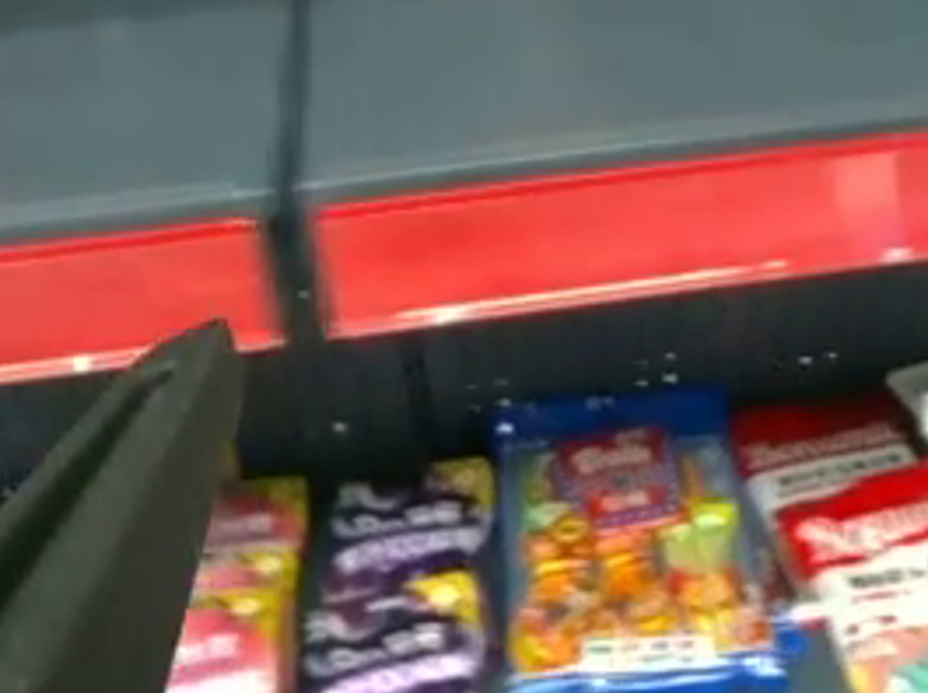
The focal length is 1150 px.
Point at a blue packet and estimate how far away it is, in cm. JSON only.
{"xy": [642, 628], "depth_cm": 66.9}
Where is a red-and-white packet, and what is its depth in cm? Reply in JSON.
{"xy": [891, 540], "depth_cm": 70.0}
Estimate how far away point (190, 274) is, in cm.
33.9
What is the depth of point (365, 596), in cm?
71.4
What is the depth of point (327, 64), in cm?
40.2
